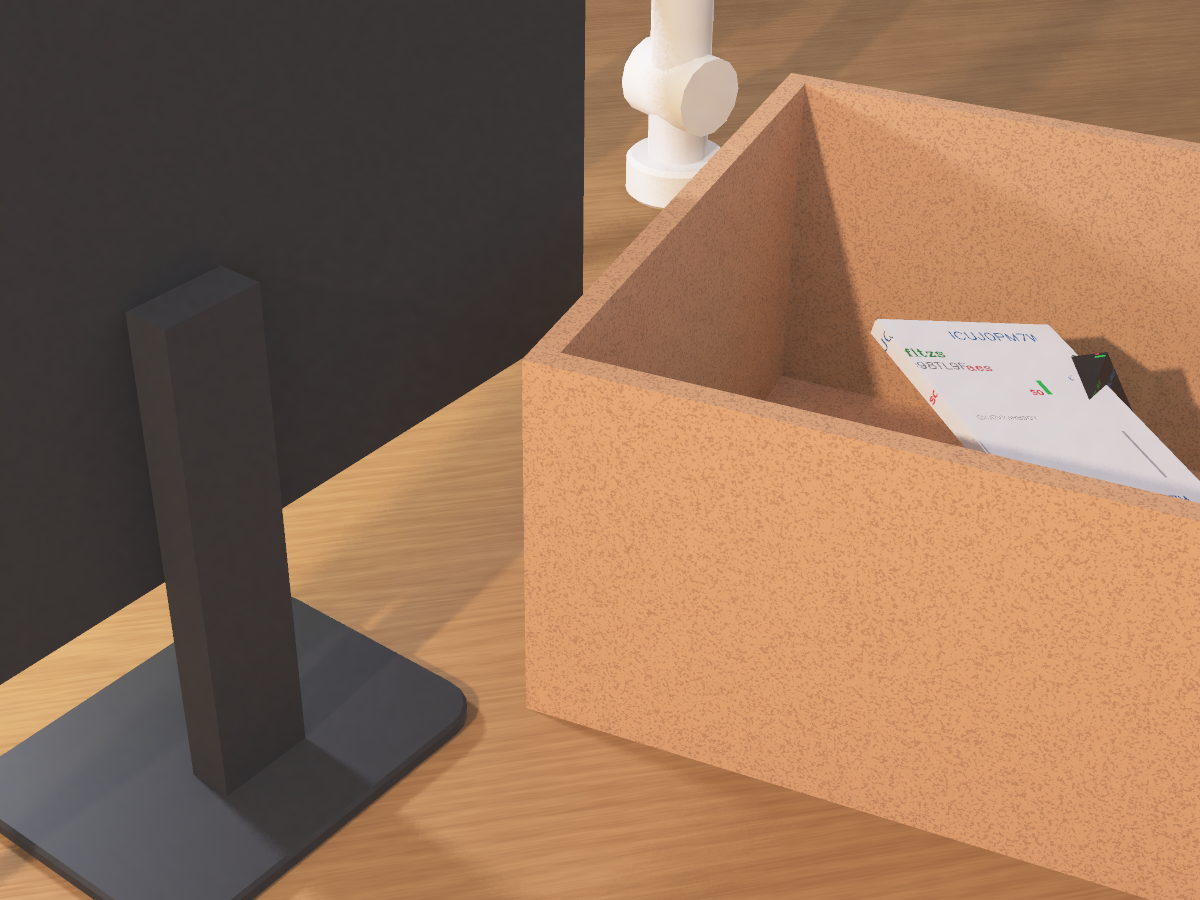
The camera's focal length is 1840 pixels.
Query: How much is the distance from the book located at (1030, 402) to the spot at pixel (311, 206) (centimeters)?
Result: about 40.5cm
Query: How much is the distance from the spot at pixel (803, 289) to the spot at pixel (968, 421) (centimeters)?
Result: about 30.2cm
Query: How much is the distance from the spot at pixel (39, 210) to the spot at pixel (405, 262) (centimeters)?
Result: about 23.6cm
Query: How much is the distance from the spot at pixel (845, 413) to the spot at pixel (616, 506) (centimeters)?
Result: about 38.7cm
Query: Let me know the depth of the book located at (1030, 402). Measure in centimeters.
Result: about 100.3cm
Query: At what distance from the camera does the spot at pixel (405, 262) appear (centimeters)?
Result: about 93.7cm
Query: Of the spot at pixel (311, 206) and the spot at pixel (39, 210), which lies nearer to the camera?
Result: the spot at pixel (39, 210)
Query: camera to the spot at pixel (803, 289) distance pls
Measure in centimeters.
Result: about 124.9cm
